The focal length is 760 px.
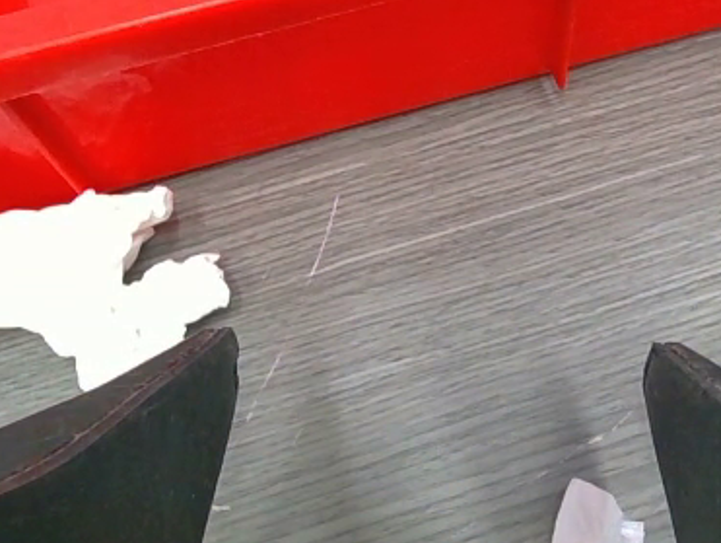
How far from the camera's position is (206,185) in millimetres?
240

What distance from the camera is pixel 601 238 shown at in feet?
0.69

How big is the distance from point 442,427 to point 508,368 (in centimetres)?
2.3

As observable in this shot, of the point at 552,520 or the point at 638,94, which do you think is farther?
the point at 638,94

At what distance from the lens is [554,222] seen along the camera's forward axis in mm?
216

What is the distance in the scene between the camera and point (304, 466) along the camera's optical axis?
7.67 inches

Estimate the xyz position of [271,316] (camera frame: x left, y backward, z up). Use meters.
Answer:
(0.024, -0.216, -0.012)

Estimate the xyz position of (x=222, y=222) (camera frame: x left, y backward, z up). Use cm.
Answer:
(4.0, -23.3, 1.5)

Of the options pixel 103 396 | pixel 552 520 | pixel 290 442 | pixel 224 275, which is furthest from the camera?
pixel 224 275

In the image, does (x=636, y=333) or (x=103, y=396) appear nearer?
(x=103, y=396)

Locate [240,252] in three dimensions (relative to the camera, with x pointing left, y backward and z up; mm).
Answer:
(34, -228, 6)

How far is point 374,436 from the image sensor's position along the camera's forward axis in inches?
7.69

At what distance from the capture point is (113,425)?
103mm

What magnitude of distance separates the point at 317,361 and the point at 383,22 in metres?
0.09

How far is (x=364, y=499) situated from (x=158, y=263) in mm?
93

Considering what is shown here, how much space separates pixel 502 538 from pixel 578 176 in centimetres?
10.6

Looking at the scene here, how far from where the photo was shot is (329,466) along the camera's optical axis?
194mm

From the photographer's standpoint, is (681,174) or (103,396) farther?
(681,174)

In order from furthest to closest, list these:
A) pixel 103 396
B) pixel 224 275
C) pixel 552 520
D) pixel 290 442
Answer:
pixel 224 275 > pixel 290 442 > pixel 552 520 > pixel 103 396

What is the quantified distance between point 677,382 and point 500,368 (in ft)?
0.25

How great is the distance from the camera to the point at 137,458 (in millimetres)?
109

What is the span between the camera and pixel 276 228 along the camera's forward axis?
0.752 ft

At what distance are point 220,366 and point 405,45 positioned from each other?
105 mm
